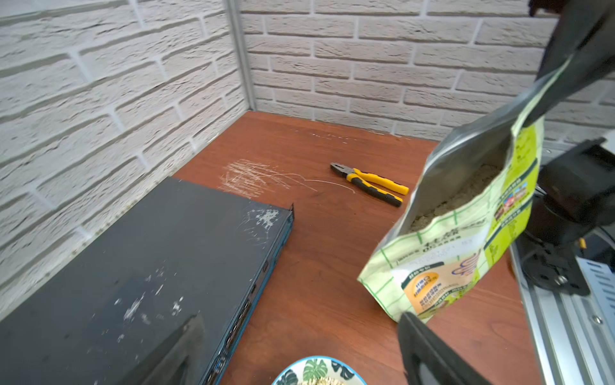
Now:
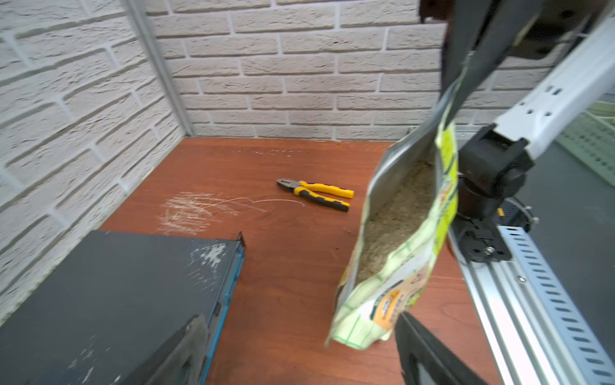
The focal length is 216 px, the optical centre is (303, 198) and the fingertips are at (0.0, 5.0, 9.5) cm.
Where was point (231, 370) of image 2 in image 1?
[270, 322]
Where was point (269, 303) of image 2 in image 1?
[310, 274]
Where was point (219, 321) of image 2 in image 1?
[265, 277]
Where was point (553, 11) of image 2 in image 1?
out of view
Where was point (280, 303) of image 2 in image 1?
[321, 277]
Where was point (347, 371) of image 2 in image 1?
[378, 354]
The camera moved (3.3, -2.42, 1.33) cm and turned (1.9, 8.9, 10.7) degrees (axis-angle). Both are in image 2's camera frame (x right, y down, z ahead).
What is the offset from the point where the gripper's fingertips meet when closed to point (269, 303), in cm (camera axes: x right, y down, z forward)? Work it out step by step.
Same point in image 1: (310, 274)
Lens distortion: small
Without the rotation = (310, 274) rotated by (-1.9, -8.9, -10.7) degrees = (291, 283)
Disparity in x = 291 - 269 = 22 px
Pixels from centre = 291 - 303 = -12 px
Depth = (focal length × move right - pixels from centre × move ahead) / disparity = (216 × 3.3 - (-12) × 1.33) / 22 = (712.8 - (-15.96)) / 22 = 728.76 / 22 = 33.1 cm
Right of the camera ≈ -5.2 cm
Down from the camera ≈ 15.0 cm
From the fingertips = (right, down, depth) - fingertips = (-5.2, 15.0, 33.1) - (0.0, 5.0, 9.5) = (-5.2, 10.0, 23.6) cm
Would closing now pinch that exact spot? no
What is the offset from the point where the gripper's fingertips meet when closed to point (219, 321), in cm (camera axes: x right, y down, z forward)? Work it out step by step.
Same point in image 1: (265, 277)
Lens distortion: small
Without the rotation = (265, 277) rotated by (-1.9, -8.9, -10.7) degrees = (246, 297)
Disparity in x = 246 - 219 = 27 px
Pixels from centre = 246 - 303 = -57 px
Depth = (focal length × move right - pixels from centre × move ahead) / disparity = (216 × 3.3 - (-57) × 1.33) / 27 = (712.8 - (-75.81)) / 27 = 788.61 / 27 = 29.2 cm
Right of the camera ≈ -11.3 cm
Down from the camera ≈ 15.5 cm
From the fingertips = (right, down, depth) - fingertips = (-11.3, 15.5, 29.2) - (0.0, 5.0, 9.5) = (-11.3, 10.5, 19.7) cm
Would closing now pinch that exact spot? no
